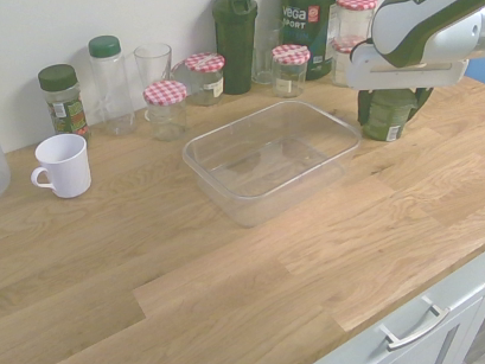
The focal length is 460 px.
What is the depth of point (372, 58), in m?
0.751
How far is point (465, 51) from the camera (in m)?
0.601
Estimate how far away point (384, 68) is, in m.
0.770
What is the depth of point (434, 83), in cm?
79.7
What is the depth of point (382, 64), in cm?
76.4
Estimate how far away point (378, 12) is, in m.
0.616
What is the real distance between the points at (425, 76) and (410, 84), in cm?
2.5
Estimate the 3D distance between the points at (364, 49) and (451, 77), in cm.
17.0
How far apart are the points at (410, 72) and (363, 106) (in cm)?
9.8
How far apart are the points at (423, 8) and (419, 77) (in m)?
0.271
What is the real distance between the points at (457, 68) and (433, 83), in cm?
4.3
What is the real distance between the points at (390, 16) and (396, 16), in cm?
1.0
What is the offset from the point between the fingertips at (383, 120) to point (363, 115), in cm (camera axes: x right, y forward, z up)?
-4.9, -2.9, 0.6
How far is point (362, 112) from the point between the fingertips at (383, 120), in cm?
6.4
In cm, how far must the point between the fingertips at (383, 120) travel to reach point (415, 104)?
6.4
